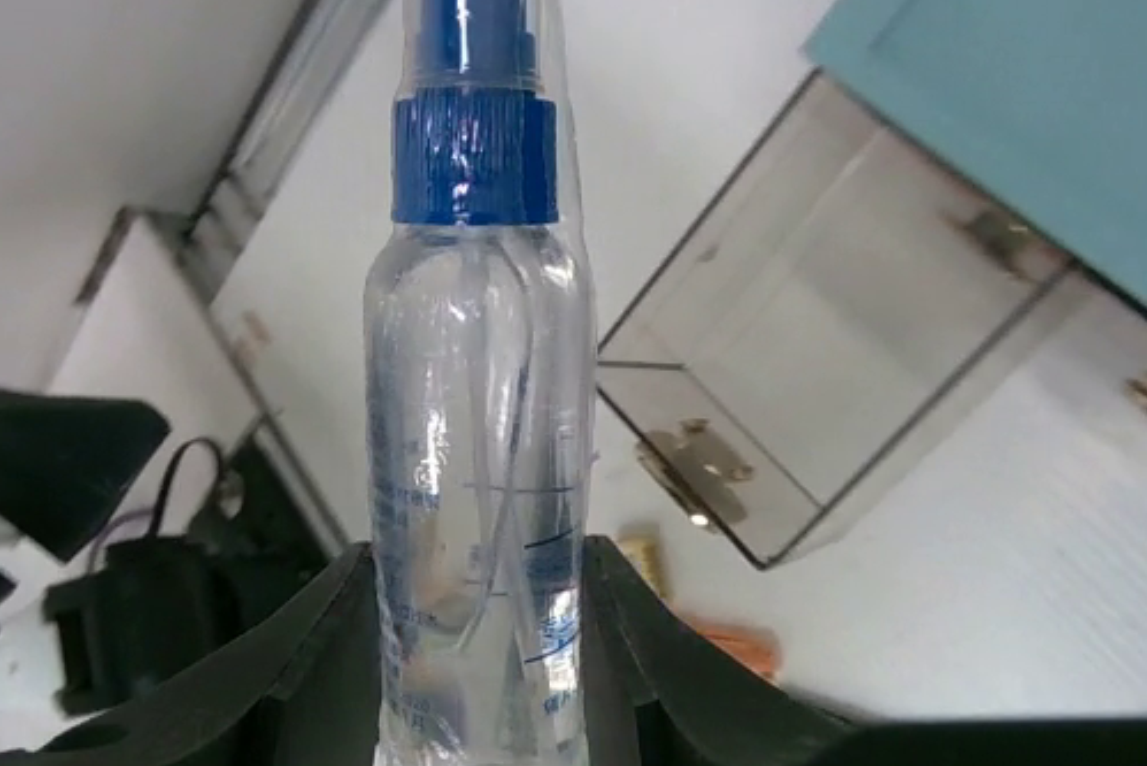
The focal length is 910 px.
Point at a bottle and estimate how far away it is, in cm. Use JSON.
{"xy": [479, 295], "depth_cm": 11.4}
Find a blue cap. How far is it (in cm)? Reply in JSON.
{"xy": [474, 127], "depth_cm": 11.2}
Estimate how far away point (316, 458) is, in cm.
53.9
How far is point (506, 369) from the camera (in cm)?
11.7
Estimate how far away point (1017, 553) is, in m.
0.320
